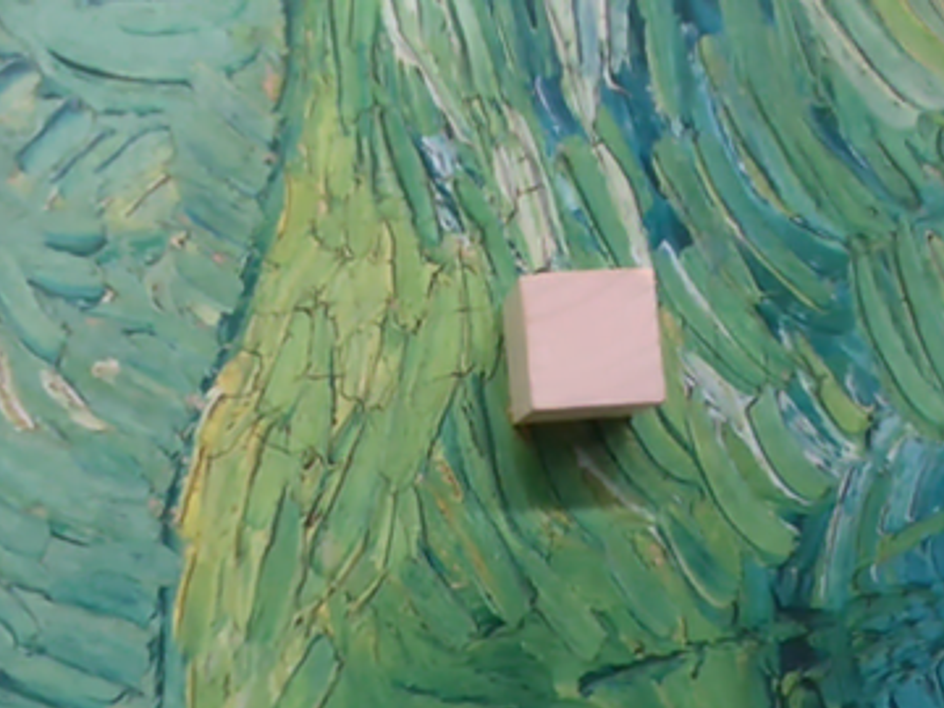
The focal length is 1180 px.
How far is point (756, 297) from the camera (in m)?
0.292
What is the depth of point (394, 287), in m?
0.280
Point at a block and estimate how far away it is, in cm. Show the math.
Location: (580, 315)
Edge pixels: (578, 274), (589, 417)
Size in the image = √((589 - 578)² + (417 - 274)²) = 143 px
True size ≈ 3.1 cm
Depth = focal length · true size / size in the image = 1180 · 3.1 / 143 = 25.6 cm
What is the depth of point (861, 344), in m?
0.295
